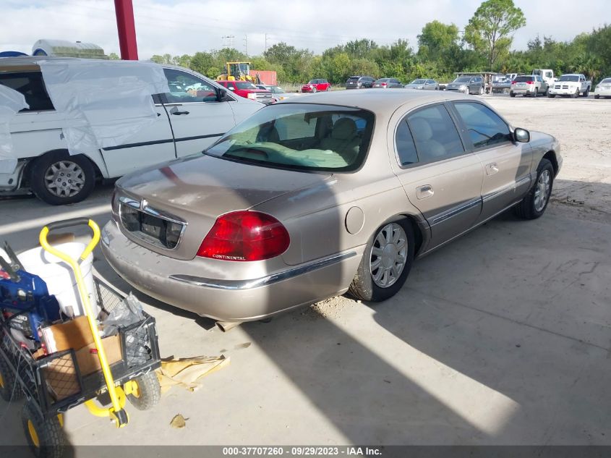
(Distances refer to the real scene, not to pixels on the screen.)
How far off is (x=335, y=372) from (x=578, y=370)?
1.41 metres

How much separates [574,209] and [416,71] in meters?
52.8

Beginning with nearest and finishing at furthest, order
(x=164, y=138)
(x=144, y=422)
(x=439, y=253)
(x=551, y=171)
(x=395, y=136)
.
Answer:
1. (x=144, y=422)
2. (x=395, y=136)
3. (x=439, y=253)
4. (x=551, y=171)
5. (x=164, y=138)

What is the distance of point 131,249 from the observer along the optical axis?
3234 millimetres

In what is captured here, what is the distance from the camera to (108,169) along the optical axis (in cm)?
647

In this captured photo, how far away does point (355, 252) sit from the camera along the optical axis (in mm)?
3252

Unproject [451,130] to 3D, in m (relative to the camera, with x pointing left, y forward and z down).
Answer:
(-1.22, 4.23, -0.82)

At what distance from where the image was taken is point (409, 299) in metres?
3.82

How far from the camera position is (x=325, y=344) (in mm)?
3225

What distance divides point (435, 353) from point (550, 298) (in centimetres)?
127

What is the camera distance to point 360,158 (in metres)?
3.43

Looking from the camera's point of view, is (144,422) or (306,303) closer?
(144,422)

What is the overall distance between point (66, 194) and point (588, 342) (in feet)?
19.2

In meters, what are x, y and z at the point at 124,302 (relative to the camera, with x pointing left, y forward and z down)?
(0.93, 2.60, 0.38)

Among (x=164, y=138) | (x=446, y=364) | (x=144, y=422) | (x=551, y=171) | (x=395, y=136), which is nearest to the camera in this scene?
(x=144, y=422)

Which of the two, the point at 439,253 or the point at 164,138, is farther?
the point at 164,138

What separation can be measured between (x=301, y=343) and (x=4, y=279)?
1.71 meters

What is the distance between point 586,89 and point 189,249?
40.1 metres

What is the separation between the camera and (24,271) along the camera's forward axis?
2494mm

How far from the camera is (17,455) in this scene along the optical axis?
2.38 meters

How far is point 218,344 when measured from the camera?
3.26m

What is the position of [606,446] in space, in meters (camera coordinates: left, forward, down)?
(-1.42, 2.38, 1.02)

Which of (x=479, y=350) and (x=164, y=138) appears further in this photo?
(x=164, y=138)
